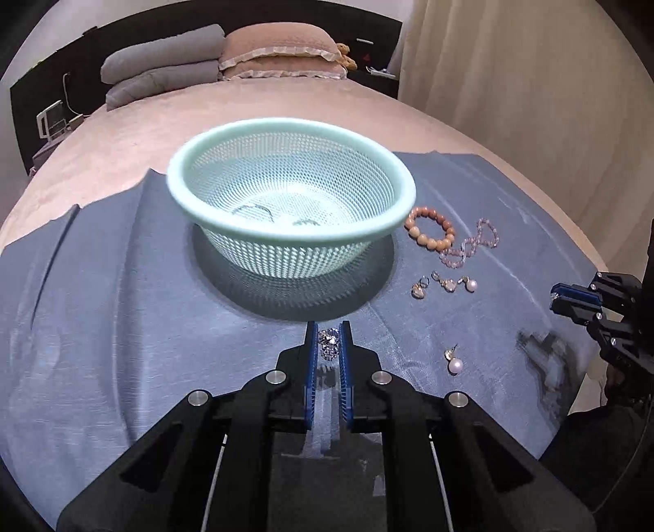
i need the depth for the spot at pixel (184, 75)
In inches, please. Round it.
~30 inches
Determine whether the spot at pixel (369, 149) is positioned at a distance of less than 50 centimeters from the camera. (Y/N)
Y
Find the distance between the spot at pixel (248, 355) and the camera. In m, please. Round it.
~0.16 meters
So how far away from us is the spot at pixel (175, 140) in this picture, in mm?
~366 millimeters
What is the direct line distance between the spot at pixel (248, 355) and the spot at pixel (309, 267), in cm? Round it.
~7 centimeters
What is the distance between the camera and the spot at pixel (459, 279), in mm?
~243 millimeters
